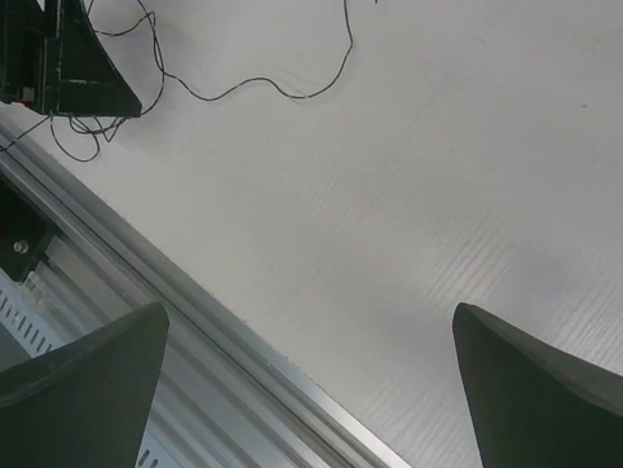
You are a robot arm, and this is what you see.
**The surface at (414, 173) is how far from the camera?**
35.9 cm

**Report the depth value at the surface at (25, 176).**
50.4 cm

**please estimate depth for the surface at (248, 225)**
40.3 cm

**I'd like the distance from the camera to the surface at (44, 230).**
47.4 cm

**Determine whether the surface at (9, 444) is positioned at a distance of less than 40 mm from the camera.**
no

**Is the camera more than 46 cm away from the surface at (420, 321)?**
no

